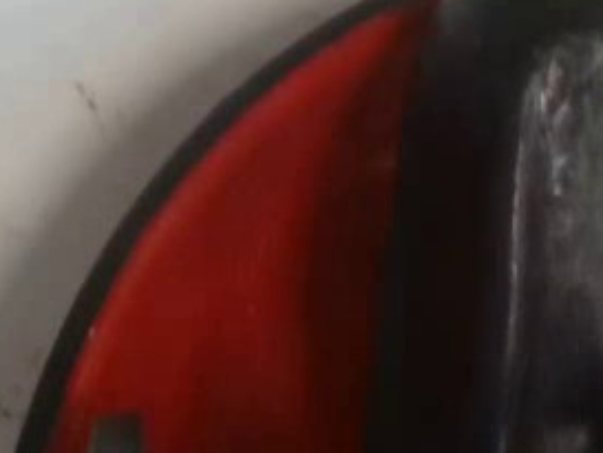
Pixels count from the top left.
[request] Tell me the distance from the viewpoint to the red plate @ (213, 323).
[reply] 23.1 cm
[request] What distance separates the eggplant @ (544, 277) from the camera?
[reply] 20.4 cm
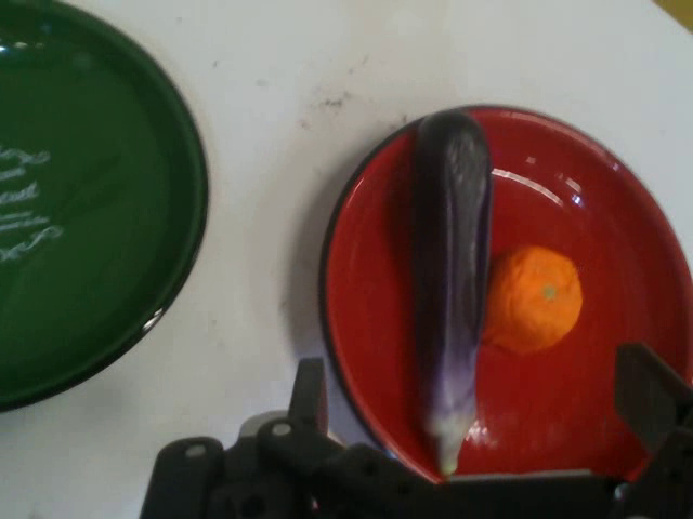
[request] Tell me the distance from the viewpoint to the green plate @ (88, 215).
[reply] 35.8 cm
[request] What distance separates the eggplant @ (454, 271) from the camera?
[reply] 36.4 cm
